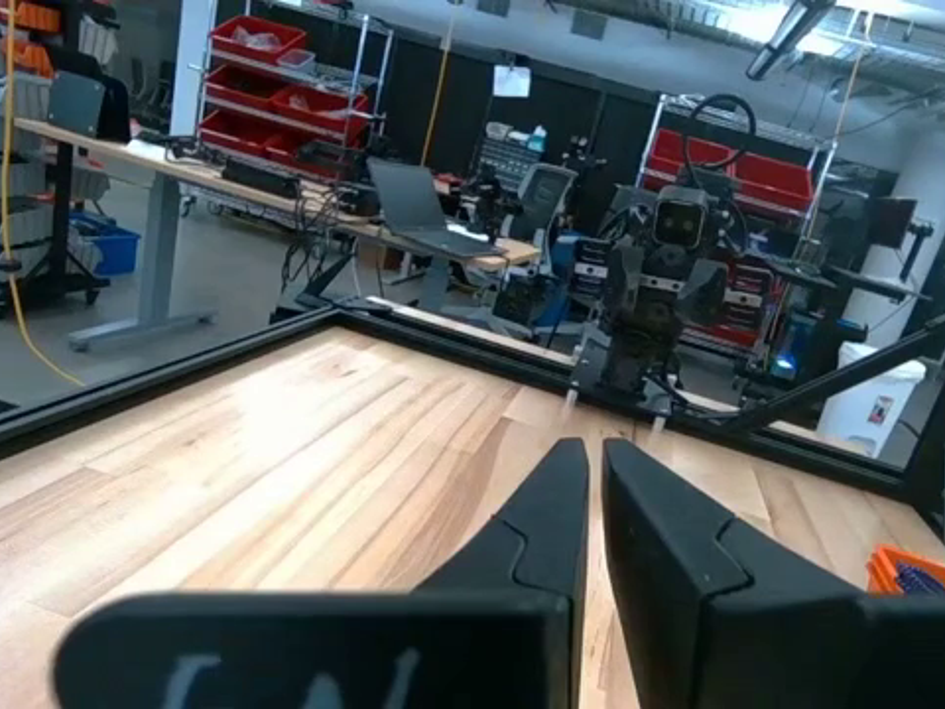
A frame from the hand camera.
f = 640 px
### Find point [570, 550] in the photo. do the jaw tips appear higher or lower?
Higher.

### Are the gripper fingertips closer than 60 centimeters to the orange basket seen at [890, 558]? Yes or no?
Yes.

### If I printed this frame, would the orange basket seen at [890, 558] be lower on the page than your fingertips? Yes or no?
Yes.

